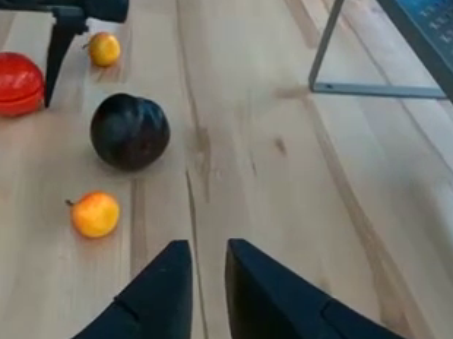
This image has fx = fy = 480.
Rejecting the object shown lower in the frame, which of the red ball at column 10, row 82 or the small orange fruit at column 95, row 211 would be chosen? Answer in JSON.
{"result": "the red ball"}
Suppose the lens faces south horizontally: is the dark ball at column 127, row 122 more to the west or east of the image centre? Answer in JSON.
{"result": "east"}
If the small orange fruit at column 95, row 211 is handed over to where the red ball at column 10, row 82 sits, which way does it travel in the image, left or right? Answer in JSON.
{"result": "left"}
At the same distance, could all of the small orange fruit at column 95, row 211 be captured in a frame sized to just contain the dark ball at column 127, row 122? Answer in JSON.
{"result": "yes"}
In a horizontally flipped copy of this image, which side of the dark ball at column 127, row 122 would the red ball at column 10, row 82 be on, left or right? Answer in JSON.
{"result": "right"}
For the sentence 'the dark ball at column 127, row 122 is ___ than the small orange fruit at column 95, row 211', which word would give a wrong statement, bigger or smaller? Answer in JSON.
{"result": "smaller"}
